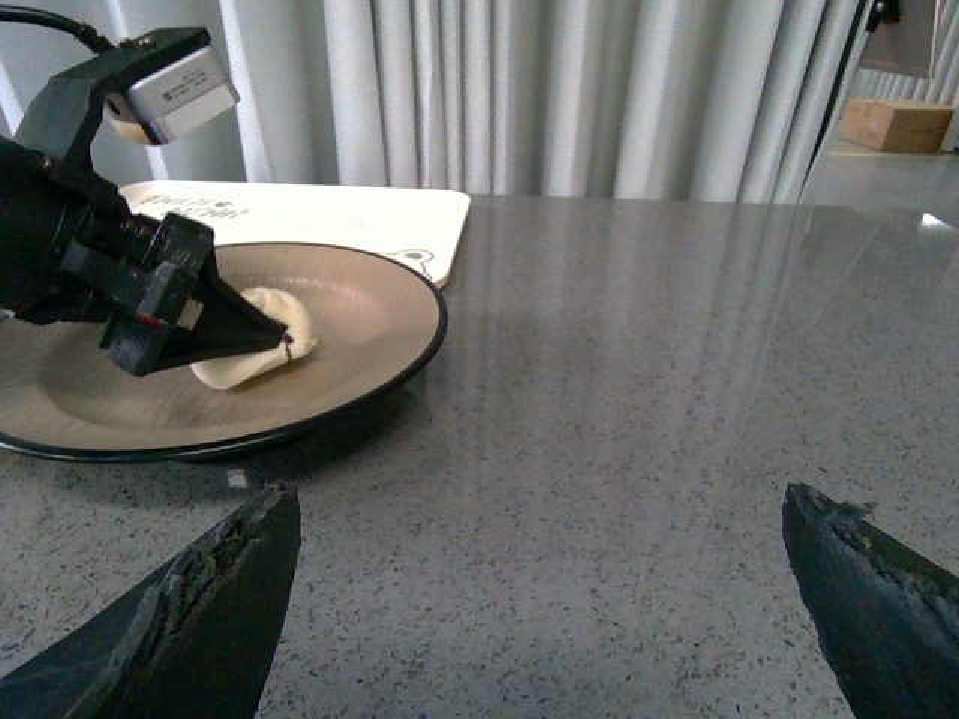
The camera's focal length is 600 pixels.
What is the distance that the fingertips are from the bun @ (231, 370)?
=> 24.3 centimetres.
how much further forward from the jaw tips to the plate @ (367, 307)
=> 24.9 centimetres.
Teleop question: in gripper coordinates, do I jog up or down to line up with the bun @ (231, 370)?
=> Down.
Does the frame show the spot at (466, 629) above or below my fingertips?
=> Below.
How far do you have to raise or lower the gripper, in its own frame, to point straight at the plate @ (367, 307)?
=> Down by 7.8 centimetres.
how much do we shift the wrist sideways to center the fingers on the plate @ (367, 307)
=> Left by 7.6 centimetres.
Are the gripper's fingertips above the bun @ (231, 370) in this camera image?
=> No.
